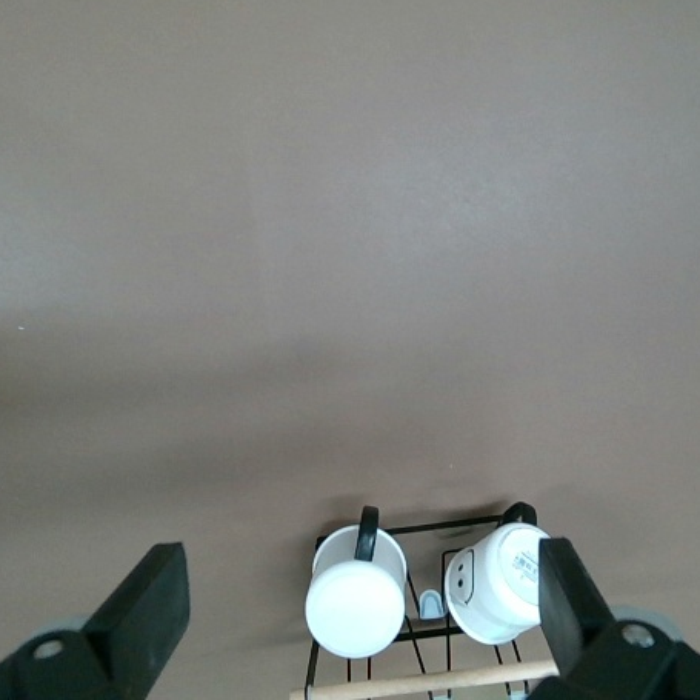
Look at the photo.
- the cup at pixel x=354, y=606 distance (gripper tips) (cm): 38.8
